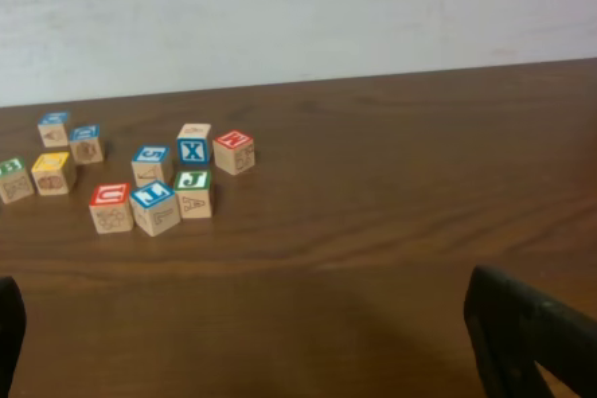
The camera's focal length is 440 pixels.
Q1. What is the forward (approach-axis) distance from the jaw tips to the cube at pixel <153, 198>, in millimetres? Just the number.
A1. 237

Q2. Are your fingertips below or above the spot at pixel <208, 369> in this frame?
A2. above

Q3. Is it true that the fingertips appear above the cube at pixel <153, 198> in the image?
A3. no

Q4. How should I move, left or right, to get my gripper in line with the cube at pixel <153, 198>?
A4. left

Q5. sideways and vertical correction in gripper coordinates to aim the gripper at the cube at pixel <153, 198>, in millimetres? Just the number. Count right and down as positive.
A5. -68, 110

